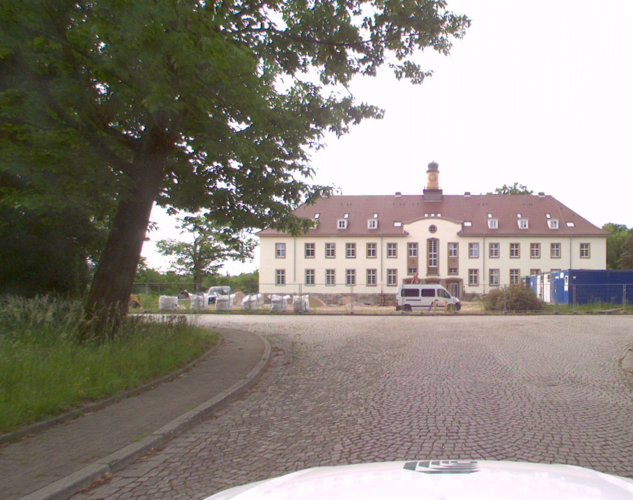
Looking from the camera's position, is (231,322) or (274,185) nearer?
(274,185)

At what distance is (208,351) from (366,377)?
15.6 feet

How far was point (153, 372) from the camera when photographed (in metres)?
8.37

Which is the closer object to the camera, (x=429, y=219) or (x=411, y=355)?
(x=411, y=355)

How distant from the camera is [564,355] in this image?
9494 mm

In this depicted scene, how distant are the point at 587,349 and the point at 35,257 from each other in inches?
610

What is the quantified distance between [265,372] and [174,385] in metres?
1.92

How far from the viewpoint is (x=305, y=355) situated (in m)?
11.5

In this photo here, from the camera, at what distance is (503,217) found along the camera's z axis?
63.7 metres

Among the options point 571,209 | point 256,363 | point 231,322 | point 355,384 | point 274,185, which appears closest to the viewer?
point 355,384

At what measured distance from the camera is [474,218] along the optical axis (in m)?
64.4

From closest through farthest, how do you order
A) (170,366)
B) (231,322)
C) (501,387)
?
1. (501,387)
2. (170,366)
3. (231,322)

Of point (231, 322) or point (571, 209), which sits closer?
point (231, 322)

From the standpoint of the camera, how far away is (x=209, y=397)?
681 cm

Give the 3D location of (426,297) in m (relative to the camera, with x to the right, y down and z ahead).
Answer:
(8.95, 3.73, 35.43)

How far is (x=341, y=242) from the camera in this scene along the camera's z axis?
219 feet

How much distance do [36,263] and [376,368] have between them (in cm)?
1078

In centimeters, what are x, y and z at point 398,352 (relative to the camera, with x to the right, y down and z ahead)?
(206, 249, 1091)

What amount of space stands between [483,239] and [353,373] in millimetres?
57880

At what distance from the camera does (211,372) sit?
898 cm

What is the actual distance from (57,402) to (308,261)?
61.5 m

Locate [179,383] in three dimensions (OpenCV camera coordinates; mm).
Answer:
(-2096, 2165, 8057)

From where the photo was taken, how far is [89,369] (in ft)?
25.0
